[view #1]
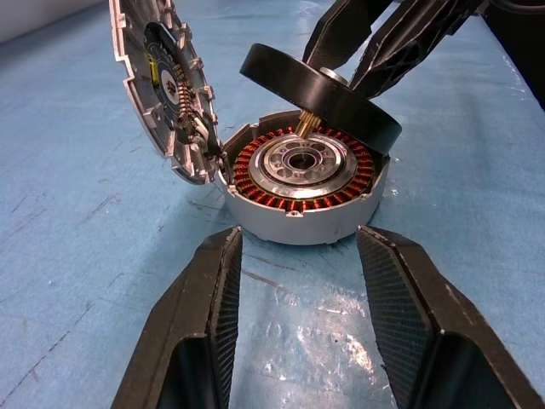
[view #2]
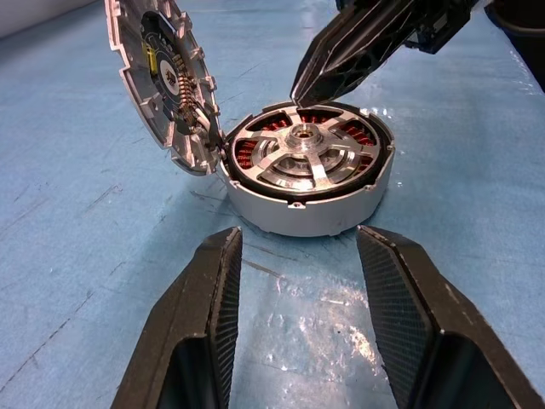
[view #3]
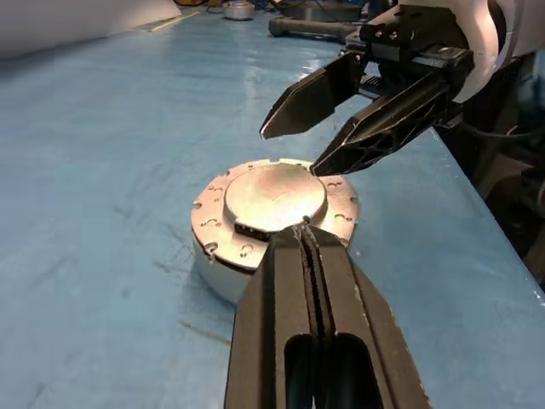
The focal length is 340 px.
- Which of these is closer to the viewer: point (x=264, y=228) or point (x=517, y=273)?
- point (x=264, y=228)
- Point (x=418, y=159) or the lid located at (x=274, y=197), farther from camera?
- point (x=418, y=159)
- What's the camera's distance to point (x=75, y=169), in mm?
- 288 millimetres
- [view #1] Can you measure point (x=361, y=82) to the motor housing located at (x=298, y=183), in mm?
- 55 millimetres
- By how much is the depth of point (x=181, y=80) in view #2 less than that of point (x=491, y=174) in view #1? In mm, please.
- 48 millimetres
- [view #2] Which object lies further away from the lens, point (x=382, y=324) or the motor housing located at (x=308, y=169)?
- the motor housing located at (x=308, y=169)
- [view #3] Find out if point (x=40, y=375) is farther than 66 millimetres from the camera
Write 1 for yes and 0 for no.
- 1
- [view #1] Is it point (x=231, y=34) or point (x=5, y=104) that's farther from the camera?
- point (x=231, y=34)
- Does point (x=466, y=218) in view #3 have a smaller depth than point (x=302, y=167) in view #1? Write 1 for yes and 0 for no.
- 0
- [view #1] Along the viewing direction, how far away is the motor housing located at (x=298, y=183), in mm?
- 170 millimetres
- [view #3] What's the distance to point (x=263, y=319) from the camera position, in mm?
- 67 millimetres
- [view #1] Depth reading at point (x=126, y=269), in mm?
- 177 millimetres
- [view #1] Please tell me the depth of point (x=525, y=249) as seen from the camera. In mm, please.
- 163 millimetres
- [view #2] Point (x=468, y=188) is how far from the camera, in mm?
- 189 millimetres
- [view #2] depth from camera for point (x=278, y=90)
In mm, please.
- 299 millimetres
